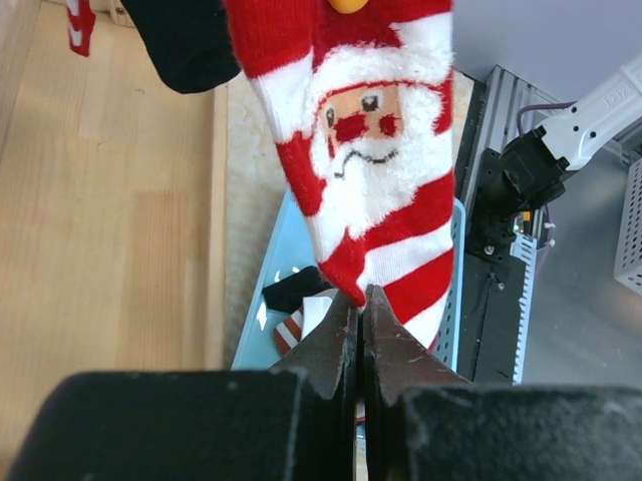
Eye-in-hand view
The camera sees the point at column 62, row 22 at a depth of 0.564 m.
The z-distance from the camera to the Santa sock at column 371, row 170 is 0.131 m.
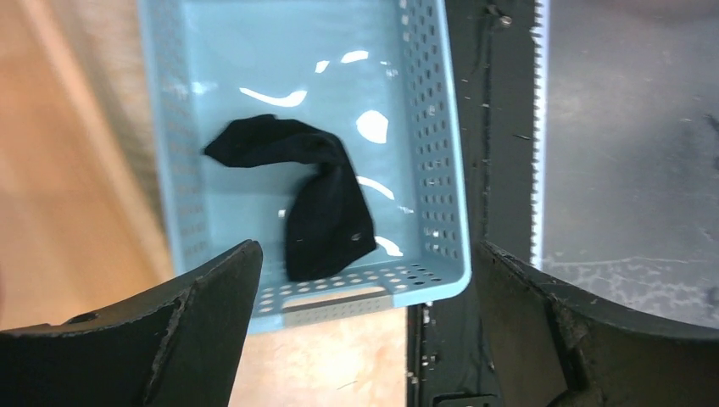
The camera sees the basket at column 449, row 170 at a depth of 0.288 m.
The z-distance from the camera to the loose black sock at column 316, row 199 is 0.314 m.
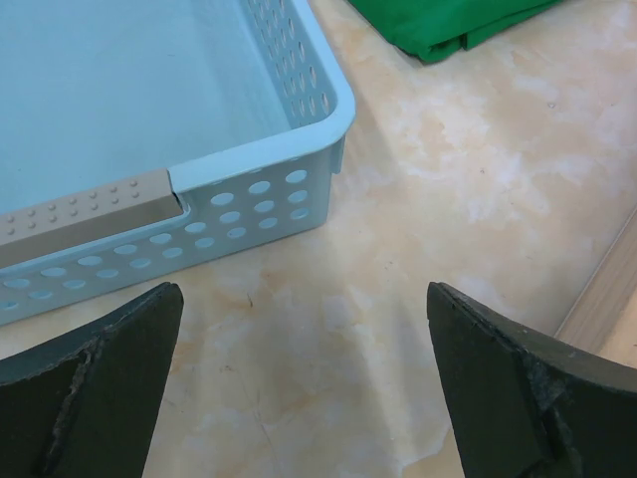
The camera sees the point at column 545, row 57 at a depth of 0.260 m.
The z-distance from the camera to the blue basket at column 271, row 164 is 0.142 m.
